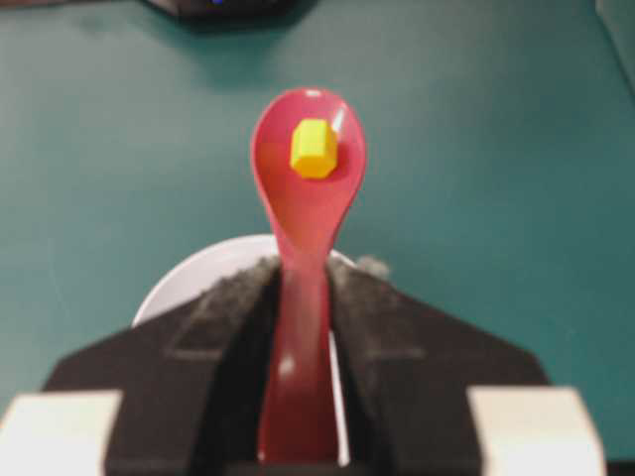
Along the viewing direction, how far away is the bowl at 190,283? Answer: Close to 38.1 centimetres.
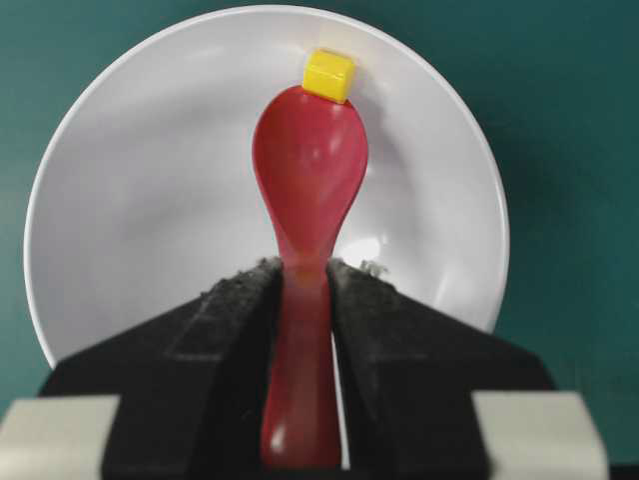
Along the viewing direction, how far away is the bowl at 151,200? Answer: Close to 24.1 centimetres.
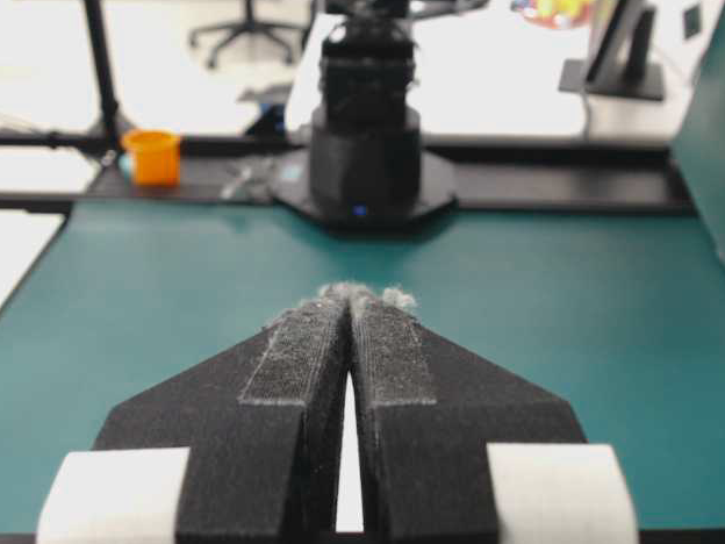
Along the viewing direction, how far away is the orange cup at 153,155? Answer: Close to 77.1 centimetres.
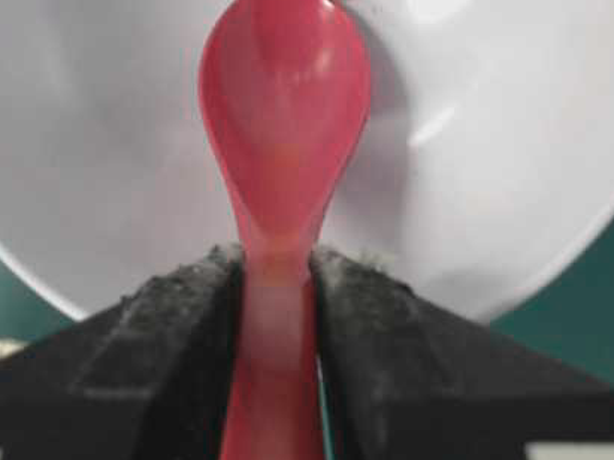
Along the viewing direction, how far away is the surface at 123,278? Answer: Close to 19.4 centimetres.
